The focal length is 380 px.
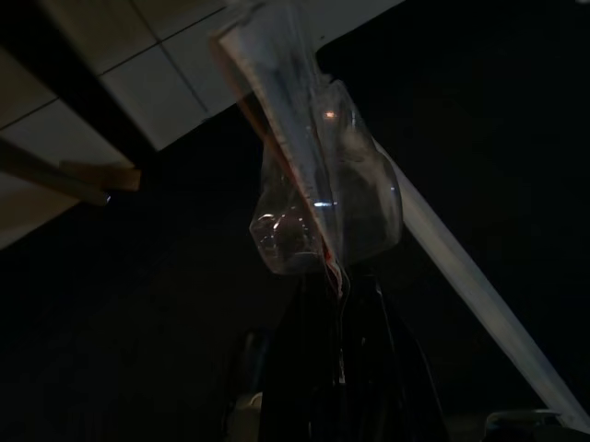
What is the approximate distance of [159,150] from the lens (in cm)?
67.5

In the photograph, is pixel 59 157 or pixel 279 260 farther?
pixel 59 157

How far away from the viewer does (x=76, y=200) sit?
649mm

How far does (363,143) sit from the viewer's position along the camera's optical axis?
116 millimetres

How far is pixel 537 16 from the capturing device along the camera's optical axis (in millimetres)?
846

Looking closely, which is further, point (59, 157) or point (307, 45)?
point (59, 157)

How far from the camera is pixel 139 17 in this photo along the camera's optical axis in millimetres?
708

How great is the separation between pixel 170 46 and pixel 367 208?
2.411ft

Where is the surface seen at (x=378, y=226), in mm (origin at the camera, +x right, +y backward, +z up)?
(22, -105, -2)

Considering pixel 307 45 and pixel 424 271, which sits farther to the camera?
pixel 424 271

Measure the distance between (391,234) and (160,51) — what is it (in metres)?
0.736

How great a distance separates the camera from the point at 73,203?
0.649m

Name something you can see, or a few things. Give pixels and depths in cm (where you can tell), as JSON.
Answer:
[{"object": "dark carpet", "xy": [147, 303]}, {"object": "dark table leg", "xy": [77, 77], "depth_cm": 39.8}, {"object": "crumpled clear plastic bottle", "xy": [323, 202]}]

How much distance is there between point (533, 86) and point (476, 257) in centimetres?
42.5

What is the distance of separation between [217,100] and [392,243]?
26.07 inches

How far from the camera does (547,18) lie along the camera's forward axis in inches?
33.36

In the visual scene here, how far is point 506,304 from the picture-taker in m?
0.692

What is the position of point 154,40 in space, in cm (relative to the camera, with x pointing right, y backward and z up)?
(-27.4, -70.4, 33.8)
